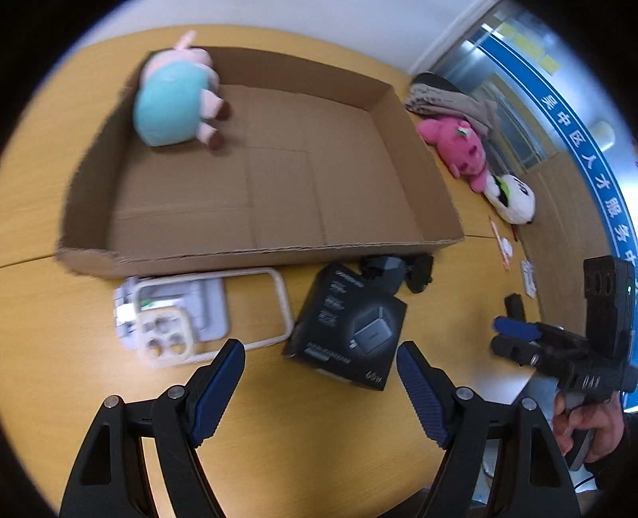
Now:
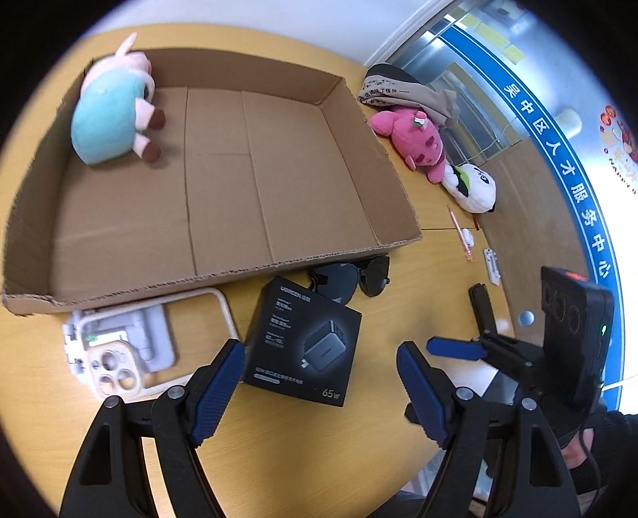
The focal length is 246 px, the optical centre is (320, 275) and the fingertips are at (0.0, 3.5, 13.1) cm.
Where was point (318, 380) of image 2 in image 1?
[364, 362]
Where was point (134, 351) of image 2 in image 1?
[188, 319]
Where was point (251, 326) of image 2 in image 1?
[304, 306]
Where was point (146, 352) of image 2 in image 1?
[200, 320]
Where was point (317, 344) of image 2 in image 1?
[366, 327]
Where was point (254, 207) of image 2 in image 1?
[310, 198]
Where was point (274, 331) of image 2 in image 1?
[327, 310]
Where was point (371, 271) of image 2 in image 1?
[416, 268]
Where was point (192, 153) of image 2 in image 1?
[252, 145]
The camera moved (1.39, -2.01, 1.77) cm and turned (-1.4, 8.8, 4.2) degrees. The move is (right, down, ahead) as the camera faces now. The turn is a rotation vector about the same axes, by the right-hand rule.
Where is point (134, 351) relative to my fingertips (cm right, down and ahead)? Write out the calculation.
In image 1: (188, 319)
Lens distortion: too large to triangulate
Estimated depth ~ 15.0 cm
Right of the camera ~ -15.1 cm
Down from the camera ~ 6.2 cm
Offset = (right, down, depth) - fingertips = (-15.1, 6.2, 15.0) - (0.0, 3.5, 13.1) = (-15.1, 2.7, 1.9) cm
Is that point where the fingertips would close? no
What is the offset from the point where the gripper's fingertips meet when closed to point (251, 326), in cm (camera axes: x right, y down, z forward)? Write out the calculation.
In image 1: (304, 306)
Lens distortion: too large to triangulate
Estimated depth ~ 20.7 cm
Right of the camera ~ -6.1 cm
Down from the camera ~ 4.5 cm
Offset = (right, down, depth) - fingertips = (-6.1, 4.5, 20.7) - (0.0, 3.5, 13.1) = (-6.1, 1.0, 7.6) cm
Is that point where the fingertips would close? no
